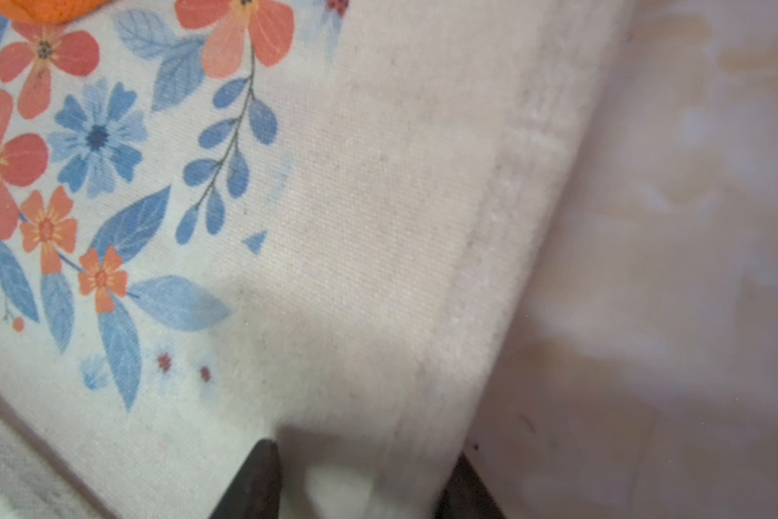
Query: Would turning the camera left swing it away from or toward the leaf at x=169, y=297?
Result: Toward
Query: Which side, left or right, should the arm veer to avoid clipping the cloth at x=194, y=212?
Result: Right
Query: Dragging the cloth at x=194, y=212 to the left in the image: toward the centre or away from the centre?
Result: Away from the centre
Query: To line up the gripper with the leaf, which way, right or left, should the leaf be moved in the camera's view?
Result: Right
